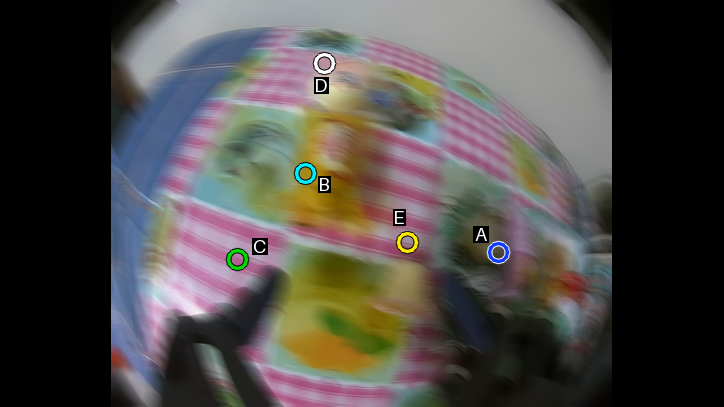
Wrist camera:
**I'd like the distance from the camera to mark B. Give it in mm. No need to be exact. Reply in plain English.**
Estimated at 113mm.

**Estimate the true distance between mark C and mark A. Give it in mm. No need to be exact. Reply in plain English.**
I get 237mm.

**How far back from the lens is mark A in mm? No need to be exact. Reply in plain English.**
Its depth is about 153mm.

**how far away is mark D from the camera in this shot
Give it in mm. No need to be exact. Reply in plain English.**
134mm from the camera.

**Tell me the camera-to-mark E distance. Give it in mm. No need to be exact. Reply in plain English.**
The camera is 159mm from mark E.

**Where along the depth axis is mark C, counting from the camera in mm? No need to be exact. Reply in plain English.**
I'd estimate 131mm.

